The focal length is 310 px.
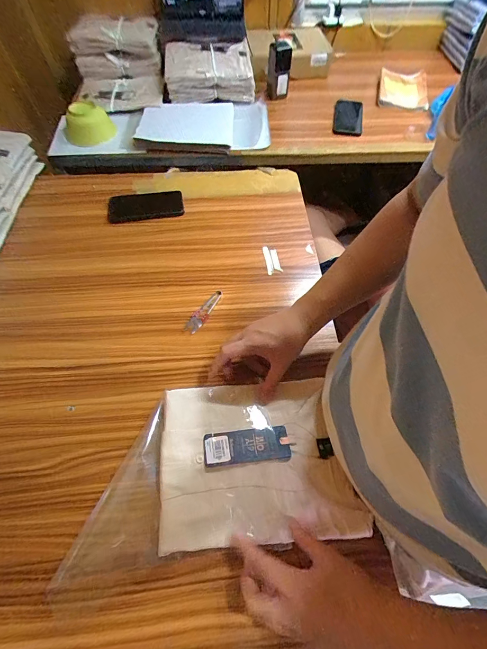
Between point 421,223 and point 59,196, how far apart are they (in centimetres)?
78.8

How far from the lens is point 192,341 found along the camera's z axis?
55.9 cm

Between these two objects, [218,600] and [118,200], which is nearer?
[218,600]

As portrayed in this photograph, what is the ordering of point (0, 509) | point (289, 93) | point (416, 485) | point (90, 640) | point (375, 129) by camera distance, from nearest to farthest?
point (416, 485), point (90, 640), point (0, 509), point (375, 129), point (289, 93)

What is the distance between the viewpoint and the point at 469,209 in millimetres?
200

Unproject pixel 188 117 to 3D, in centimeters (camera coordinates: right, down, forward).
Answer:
(-16.6, -62.3, 94.7)

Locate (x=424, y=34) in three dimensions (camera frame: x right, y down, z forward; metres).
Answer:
(0.650, -1.039, 1.128)

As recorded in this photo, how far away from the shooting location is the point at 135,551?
39.9 cm

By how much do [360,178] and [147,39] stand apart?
0.865 m

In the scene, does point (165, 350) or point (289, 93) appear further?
point (289, 93)

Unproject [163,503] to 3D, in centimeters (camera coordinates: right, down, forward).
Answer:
(-10.2, 22.8, 40.2)

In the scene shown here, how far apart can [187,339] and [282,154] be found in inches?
24.83

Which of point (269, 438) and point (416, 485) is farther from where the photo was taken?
point (269, 438)

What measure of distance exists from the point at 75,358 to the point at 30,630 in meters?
0.344

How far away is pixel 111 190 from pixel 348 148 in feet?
2.145

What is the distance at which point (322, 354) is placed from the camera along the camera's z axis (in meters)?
0.550

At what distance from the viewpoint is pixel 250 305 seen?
1.978ft

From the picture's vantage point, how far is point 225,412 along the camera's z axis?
0.472 m

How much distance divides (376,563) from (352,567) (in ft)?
0.289

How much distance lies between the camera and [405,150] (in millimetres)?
899

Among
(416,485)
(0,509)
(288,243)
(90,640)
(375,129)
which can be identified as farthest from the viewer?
(375,129)

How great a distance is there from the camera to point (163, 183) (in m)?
0.766

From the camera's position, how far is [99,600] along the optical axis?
37.5 centimetres
